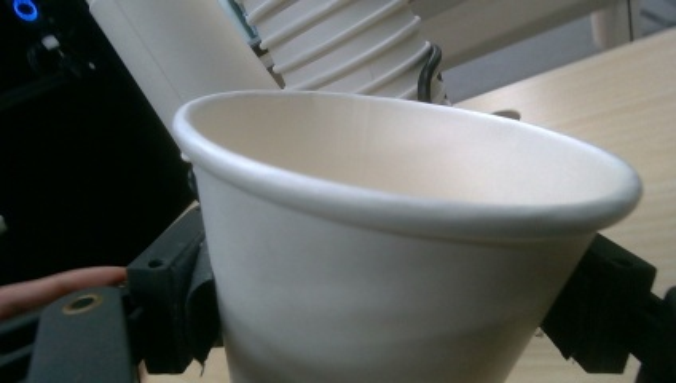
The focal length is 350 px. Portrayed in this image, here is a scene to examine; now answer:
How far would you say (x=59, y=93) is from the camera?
124.4cm

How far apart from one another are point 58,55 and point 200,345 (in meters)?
1.615

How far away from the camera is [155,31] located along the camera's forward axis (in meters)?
0.192

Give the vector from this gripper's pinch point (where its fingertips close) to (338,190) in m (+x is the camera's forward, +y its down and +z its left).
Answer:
(-0.072, -0.007, 0.009)

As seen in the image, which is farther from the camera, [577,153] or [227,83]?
[227,83]

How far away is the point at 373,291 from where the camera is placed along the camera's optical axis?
0.046 m

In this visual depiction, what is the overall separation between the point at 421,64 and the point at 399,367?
0.159 m

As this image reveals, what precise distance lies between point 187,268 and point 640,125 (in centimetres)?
32.1

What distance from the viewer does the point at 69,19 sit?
1260 mm

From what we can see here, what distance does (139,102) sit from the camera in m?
1.412

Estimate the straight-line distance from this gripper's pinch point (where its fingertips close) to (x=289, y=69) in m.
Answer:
0.105

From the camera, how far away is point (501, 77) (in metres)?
2.009

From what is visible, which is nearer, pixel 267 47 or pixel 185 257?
pixel 185 257

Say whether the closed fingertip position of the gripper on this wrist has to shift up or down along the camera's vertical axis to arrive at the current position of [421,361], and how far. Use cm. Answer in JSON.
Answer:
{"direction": "down", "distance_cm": 2.0}

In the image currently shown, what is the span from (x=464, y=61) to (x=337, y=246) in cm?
165.2

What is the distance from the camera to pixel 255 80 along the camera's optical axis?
22.3 cm

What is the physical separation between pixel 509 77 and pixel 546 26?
64.8cm

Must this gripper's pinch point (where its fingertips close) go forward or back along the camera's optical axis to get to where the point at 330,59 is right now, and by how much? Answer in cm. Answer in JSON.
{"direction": "forward", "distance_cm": 5.8}

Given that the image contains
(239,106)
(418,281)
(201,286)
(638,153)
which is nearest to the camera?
(418,281)

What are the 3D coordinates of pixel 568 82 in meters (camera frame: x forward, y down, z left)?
(0.351, -0.111, -0.236)

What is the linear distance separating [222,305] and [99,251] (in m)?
1.566

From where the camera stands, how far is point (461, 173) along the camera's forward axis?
97mm

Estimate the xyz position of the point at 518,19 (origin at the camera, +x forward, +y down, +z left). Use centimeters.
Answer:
(134.3, -66.9, -70.9)

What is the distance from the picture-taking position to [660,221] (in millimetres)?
187

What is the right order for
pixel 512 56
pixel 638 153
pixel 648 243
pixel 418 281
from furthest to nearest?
pixel 512 56, pixel 638 153, pixel 648 243, pixel 418 281

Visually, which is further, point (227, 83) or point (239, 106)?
point (227, 83)

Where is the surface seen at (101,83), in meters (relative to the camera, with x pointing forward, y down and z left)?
(1.326, -0.415, 0.910)
